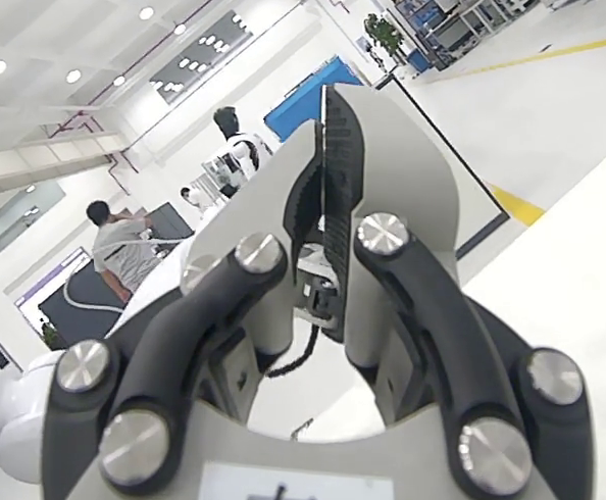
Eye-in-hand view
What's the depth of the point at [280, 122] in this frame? 2.216 meters.
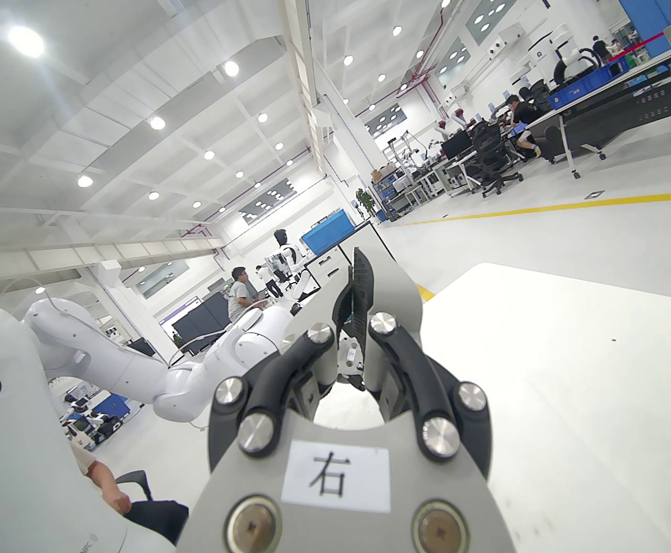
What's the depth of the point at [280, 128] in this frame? 5.064 meters.
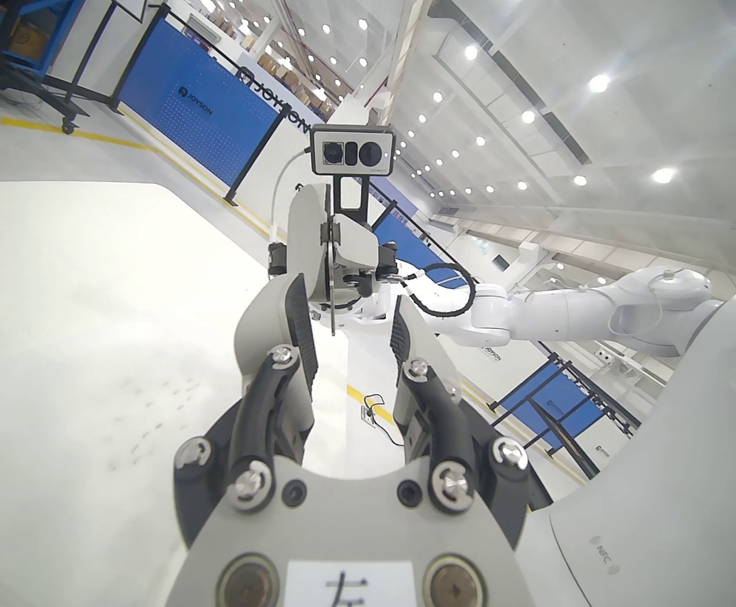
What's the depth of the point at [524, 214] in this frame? 5.697 meters.
